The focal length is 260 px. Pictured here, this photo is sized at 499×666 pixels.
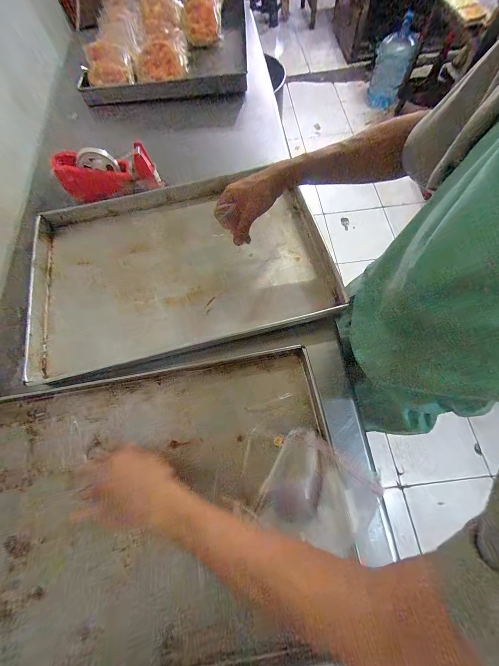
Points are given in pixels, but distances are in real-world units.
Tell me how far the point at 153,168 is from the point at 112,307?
13.41 inches

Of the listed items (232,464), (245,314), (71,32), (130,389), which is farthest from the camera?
(71,32)

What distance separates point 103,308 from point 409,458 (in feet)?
4.704

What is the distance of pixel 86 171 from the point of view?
1.846 feet

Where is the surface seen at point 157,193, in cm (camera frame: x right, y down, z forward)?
(-20.8, -31.6, 59.4)

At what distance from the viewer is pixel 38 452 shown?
16.89 inches

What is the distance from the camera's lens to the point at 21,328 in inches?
20.59

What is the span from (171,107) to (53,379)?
33.37 inches

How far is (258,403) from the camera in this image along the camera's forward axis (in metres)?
0.453

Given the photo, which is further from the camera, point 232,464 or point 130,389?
point 130,389

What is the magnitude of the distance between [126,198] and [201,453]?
22.10 inches

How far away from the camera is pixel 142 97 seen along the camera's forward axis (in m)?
0.749

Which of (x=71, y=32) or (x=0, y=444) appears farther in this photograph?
(x=71, y=32)

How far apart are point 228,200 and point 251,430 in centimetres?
37.6

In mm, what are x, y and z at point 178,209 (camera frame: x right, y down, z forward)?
(-165, -288, 611)

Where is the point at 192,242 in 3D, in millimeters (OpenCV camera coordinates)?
(-129, -207, 596)

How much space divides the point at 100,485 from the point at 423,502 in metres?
1.310

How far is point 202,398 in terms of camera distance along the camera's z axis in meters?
0.453

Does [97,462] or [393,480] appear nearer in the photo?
[97,462]

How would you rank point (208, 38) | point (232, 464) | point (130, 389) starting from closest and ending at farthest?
point (232, 464)
point (130, 389)
point (208, 38)

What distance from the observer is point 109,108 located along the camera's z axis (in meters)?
0.766

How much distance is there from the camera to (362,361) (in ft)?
1.405

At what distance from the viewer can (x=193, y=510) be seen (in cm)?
38.1
